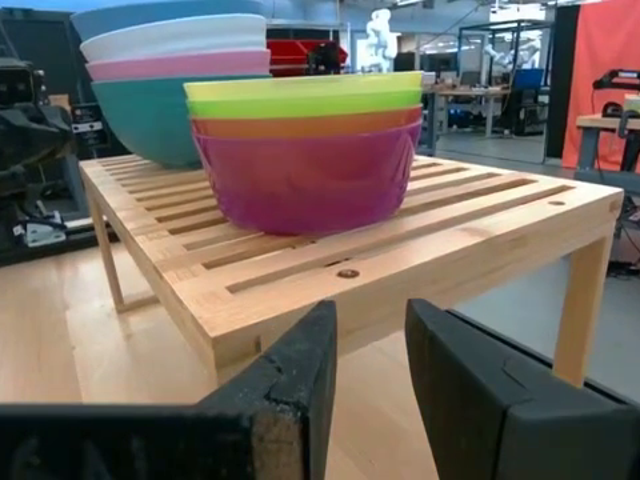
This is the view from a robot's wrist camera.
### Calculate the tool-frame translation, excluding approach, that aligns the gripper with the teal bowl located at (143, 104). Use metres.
To center the teal bowl located at (143, 104) on the tool axis, the gripper moves 0.146 m left and 0.041 m up.

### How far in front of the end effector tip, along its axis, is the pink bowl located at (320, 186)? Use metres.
Looks like 0.090 m.

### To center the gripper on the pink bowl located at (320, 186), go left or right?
I'd say left.

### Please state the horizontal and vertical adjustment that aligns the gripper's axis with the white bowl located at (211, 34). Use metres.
The alignment correction needed for the white bowl located at (211, 34) in gripper coordinates is 0.093 m left and 0.088 m up.

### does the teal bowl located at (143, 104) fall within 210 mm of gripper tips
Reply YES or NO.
NO.

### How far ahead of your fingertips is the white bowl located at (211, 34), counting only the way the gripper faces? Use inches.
9.4 in from the fingertips.

